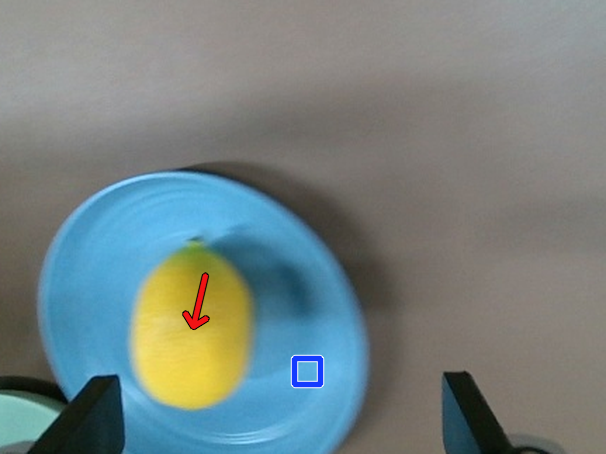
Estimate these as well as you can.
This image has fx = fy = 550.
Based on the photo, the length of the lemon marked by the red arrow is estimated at 8.8 cm.
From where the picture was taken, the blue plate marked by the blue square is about 31.5 cm away.
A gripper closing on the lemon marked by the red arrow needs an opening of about 6.2 cm.
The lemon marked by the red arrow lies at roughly 26.9 cm from the camera.
